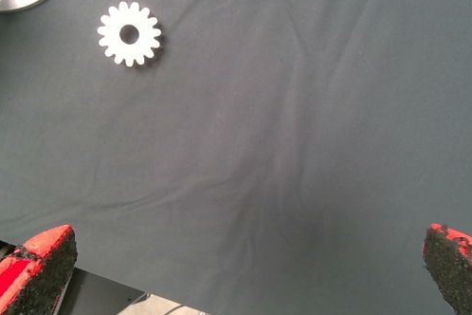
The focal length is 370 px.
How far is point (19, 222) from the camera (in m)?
0.355
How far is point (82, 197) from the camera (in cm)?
35.5
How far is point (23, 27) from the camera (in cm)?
32.1
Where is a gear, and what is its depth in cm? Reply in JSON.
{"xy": [128, 32], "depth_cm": 31.8}
